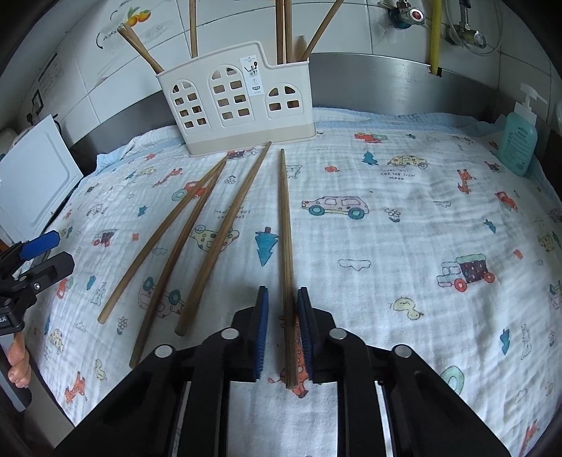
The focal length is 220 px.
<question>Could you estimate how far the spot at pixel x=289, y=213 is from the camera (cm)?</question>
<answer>17.4cm</answer>
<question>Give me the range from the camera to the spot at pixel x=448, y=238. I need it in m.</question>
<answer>0.134m</answer>
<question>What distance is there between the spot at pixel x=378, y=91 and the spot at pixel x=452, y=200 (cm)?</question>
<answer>25.5cm</answer>
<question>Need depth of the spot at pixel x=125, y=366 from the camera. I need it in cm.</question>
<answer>10.7cm</answer>
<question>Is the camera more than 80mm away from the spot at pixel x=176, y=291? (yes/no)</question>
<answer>yes</answer>
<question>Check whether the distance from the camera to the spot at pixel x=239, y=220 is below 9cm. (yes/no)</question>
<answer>no</answer>
